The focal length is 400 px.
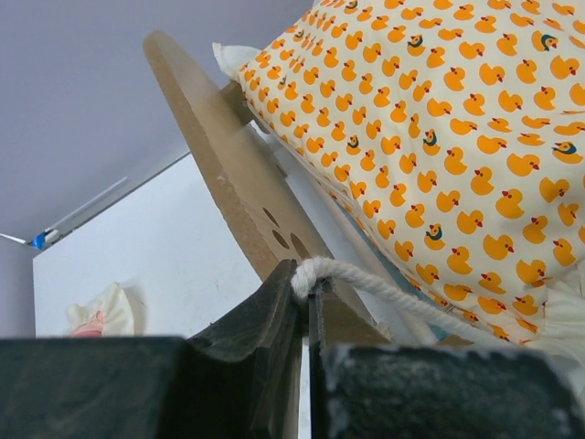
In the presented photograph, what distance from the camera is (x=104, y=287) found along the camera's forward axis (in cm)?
58.8

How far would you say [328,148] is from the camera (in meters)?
0.338

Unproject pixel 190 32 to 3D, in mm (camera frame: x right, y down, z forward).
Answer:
(-130, -239, 516)

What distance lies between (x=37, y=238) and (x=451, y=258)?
2.324 feet

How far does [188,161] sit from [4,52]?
0.246 metres

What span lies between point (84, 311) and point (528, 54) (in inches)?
22.91

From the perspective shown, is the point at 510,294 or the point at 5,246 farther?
the point at 5,246

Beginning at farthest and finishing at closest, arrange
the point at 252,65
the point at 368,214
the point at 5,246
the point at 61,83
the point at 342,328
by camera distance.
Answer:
the point at 5,246
the point at 61,83
the point at 252,65
the point at 368,214
the point at 342,328

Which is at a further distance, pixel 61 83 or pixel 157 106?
pixel 157 106

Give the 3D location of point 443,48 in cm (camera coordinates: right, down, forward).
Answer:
(10.7, -12.1, 27.3)

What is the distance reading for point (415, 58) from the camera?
28.4cm

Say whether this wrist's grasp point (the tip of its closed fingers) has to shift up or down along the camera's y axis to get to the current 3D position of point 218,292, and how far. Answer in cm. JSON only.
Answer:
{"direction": "down", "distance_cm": 7.2}

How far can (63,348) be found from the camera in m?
0.034

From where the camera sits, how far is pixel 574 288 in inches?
9.05

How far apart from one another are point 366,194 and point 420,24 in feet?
0.439

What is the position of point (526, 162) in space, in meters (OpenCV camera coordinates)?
(0.142, -0.035, 0.231)

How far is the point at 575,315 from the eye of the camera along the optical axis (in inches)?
8.84

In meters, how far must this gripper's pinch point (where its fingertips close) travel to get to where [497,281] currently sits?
0.152

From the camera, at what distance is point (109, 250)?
24.21 inches

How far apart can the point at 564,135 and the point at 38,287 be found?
28.51 inches

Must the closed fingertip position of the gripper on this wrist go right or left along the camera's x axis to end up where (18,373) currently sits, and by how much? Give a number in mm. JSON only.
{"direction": "left", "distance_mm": 27}

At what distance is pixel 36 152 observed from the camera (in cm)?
57.9

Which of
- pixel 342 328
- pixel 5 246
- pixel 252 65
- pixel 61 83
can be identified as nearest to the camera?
pixel 342 328

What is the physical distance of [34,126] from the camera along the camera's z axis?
54.6 centimetres

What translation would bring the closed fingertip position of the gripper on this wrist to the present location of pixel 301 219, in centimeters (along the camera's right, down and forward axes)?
(0.3, -1.8, 20.8)

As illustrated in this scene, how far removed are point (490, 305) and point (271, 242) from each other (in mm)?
152

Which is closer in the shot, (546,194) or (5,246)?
(546,194)
